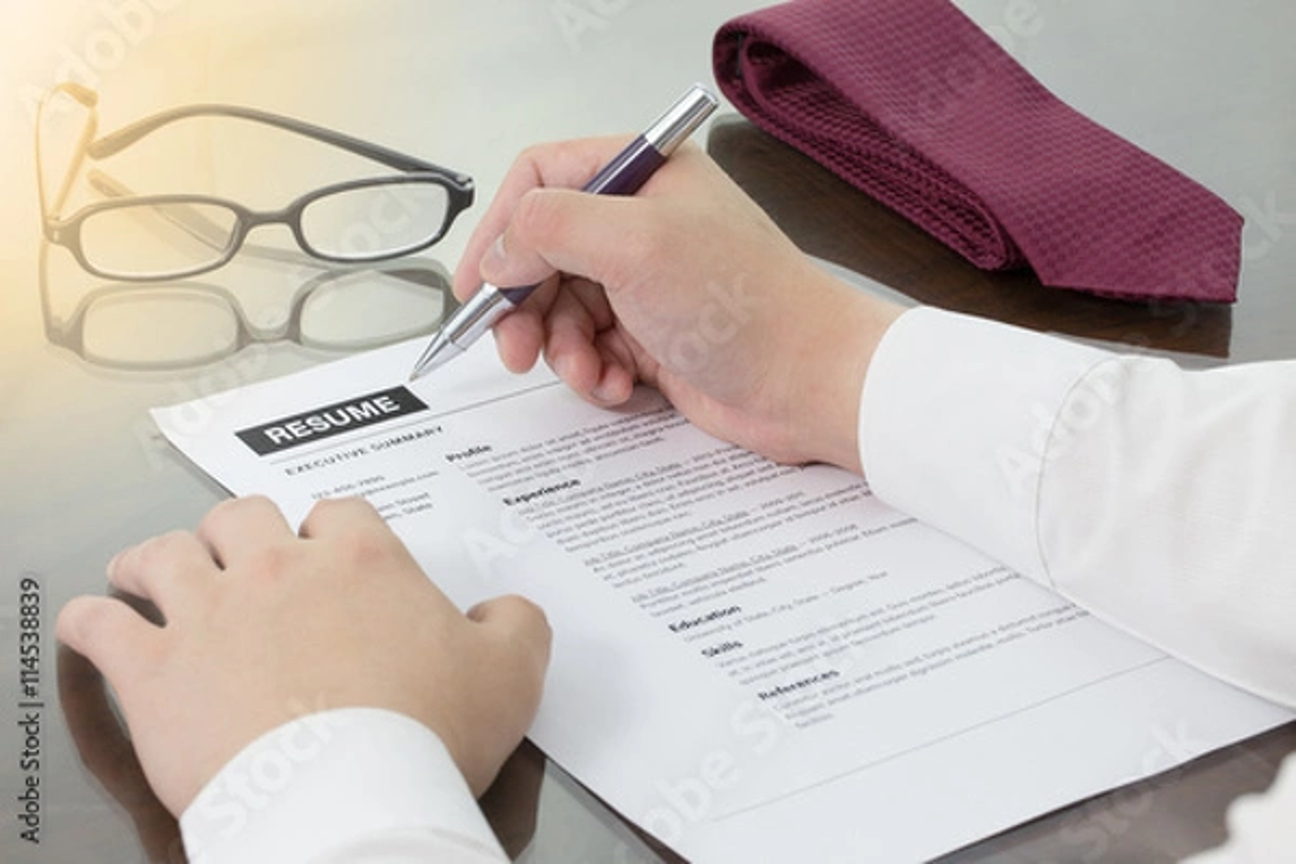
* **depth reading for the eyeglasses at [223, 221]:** 93.9 centimetres
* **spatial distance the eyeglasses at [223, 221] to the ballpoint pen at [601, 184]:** 15.4 centimetres
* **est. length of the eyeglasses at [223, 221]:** 14.3 centimetres
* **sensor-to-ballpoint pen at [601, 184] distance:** 85.8 centimetres
